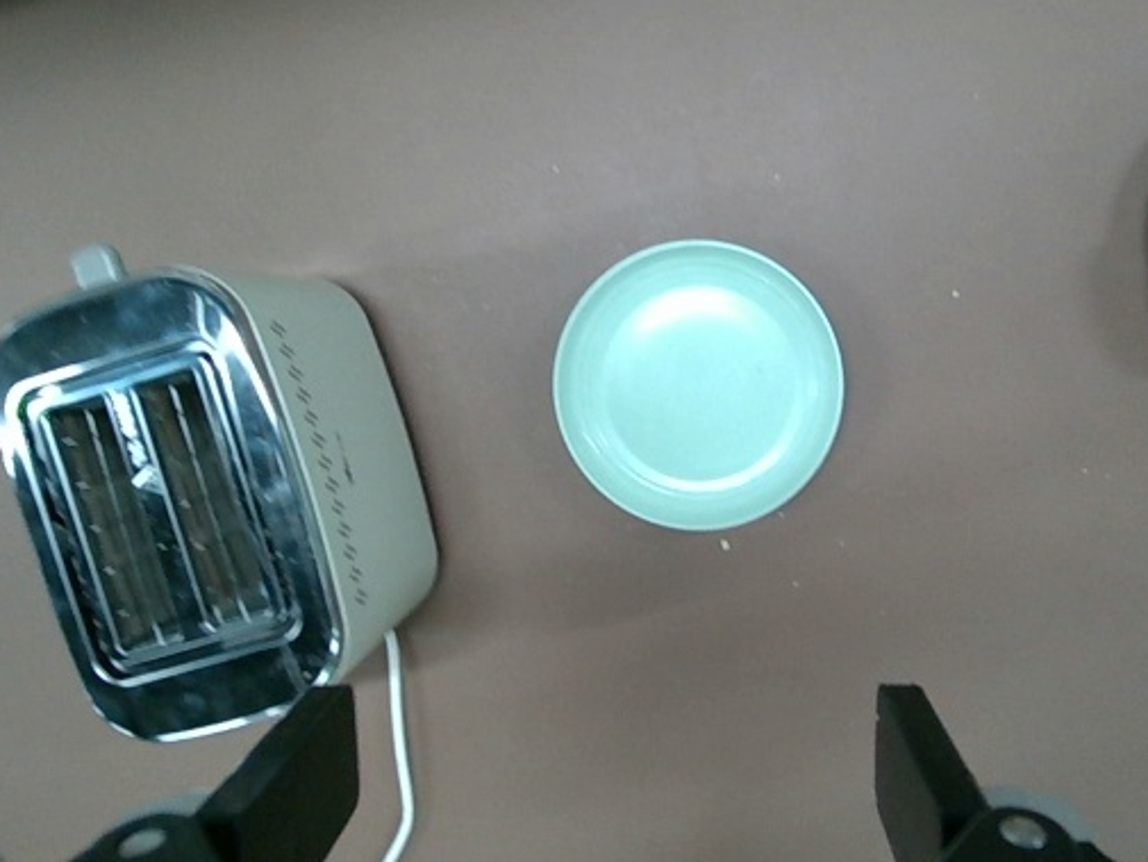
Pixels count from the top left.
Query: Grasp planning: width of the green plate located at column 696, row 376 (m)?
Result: ~0.198m
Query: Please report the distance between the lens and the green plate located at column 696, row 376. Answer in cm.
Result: ~62.2cm
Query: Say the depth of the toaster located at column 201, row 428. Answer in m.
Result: ~0.490m
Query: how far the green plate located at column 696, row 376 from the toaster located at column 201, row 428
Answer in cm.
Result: ~31.1cm
